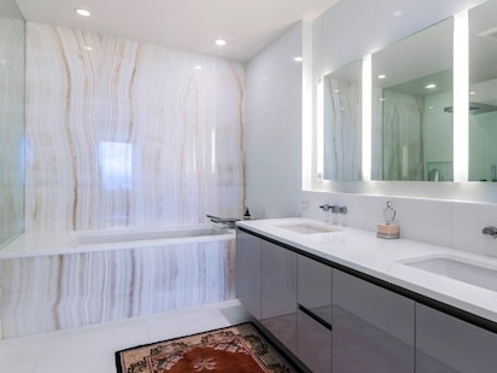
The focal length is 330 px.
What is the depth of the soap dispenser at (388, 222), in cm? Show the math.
Opposite edges: (388, 201), (388, 239)
Actual span ≈ 23.4 cm
Span in pixels = 239 − 201 = 38 px
Depth = focal length × actual span ÷ span in pixels = 330 × 23.4 ÷ 38 = 203.2 cm
